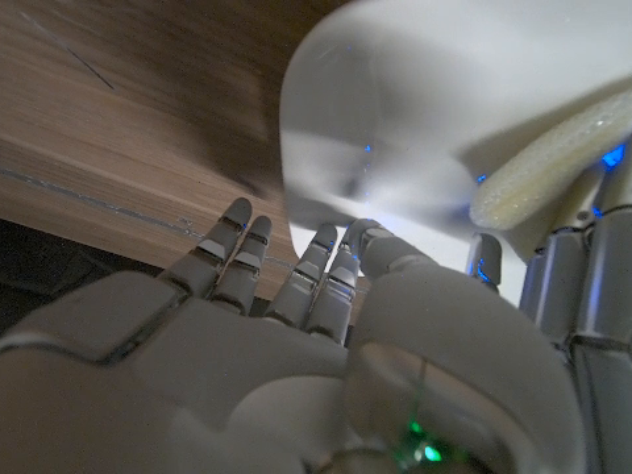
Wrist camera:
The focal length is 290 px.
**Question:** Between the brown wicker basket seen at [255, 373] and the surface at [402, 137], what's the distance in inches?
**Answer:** Not in frame

**Question:** Which of the surface at [473, 17] and the surface at [269, 191] is the camera farther from?
**Answer:** surface at [269, 191]

**Question:** So how far away from us is the sponge in this picture in inches?
**Answer:** 3.7

